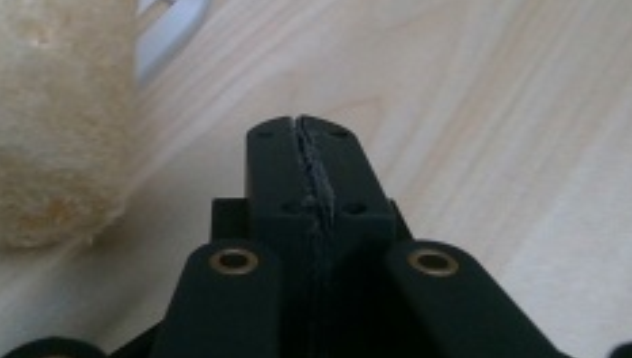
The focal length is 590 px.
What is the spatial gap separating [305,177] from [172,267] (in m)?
0.06

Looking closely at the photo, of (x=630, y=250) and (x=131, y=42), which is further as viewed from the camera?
(x=630, y=250)

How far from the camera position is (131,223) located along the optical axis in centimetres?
13.2

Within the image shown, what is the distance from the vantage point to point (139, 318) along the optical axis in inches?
4.97

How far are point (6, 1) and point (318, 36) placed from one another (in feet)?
0.28

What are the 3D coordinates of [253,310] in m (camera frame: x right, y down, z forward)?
(-0.007, 0.014, 0.063)

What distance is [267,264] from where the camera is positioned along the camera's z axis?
0.07 meters

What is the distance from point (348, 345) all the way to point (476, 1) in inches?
4.80

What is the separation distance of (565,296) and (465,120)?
0.05 meters

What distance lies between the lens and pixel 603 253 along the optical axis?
15.3 cm

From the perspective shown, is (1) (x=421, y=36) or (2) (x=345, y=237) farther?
(1) (x=421, y=36)

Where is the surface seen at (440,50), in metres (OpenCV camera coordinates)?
(0.033, -0.035, 0.163)

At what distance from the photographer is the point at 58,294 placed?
124 millimetres

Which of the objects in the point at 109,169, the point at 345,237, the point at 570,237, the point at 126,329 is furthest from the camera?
the point at 570,237

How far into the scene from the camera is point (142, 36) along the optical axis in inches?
5.59

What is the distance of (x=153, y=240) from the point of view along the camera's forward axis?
132 mm

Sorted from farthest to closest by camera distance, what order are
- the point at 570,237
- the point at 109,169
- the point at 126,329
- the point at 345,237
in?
the point at 570,237, the point at 126,329, the point at 109,169, the point at 345,237

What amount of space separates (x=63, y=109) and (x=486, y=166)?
10.4cm

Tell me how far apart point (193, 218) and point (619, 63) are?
12.6cm

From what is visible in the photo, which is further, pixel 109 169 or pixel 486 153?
pixel 486 153

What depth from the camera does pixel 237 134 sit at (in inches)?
5.67

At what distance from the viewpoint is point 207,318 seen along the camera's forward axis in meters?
0.06

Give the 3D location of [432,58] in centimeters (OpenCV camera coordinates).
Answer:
(3.1, -3.3, 16.2)
